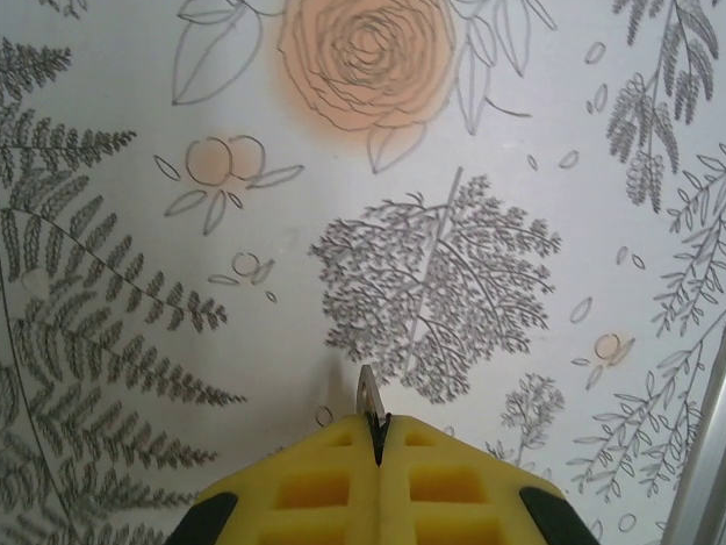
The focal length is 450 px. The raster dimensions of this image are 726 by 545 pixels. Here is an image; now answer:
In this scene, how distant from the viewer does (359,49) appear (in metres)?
0.100

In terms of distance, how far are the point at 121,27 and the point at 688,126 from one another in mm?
134

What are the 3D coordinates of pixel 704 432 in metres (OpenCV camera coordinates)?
(0.105, 0.049, 0.136)

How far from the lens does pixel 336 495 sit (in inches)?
2.83

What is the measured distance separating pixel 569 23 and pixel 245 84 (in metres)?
0.076

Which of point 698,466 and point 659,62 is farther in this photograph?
point 698,466

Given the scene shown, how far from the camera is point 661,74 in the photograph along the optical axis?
10.9 centimetres

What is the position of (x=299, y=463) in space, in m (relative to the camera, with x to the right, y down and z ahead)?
(-0.010, 0.030, 0.072)

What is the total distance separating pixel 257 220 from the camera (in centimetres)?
10.6

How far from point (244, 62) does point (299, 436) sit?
9.2cm

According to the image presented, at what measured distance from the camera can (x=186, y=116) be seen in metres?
0.099

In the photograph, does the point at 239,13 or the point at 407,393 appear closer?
the point at 239,13

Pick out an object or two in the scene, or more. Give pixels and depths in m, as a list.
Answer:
- key (367, 394): 0.111 m

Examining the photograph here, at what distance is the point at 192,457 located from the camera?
118 millimetres

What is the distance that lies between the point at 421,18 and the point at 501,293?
6.8 centimetres

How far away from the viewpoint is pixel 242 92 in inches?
3.91

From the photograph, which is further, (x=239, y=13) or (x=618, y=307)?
(x=618, y=307)

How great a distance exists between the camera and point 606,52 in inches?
4.17
